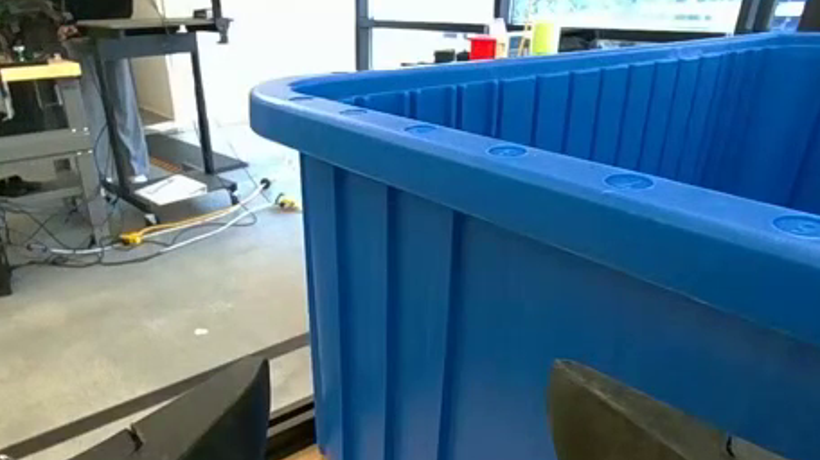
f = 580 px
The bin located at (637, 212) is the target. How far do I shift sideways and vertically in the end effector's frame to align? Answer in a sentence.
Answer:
Move 4.0 centimetres to the right and 3.2 centimetres up.
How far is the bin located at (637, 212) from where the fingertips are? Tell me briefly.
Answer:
My estimate: 5.2 centimetres.
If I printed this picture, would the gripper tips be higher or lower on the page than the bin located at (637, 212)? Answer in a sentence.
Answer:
The gripper tips are lower in the picture.
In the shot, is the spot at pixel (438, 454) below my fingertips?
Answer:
Yes.
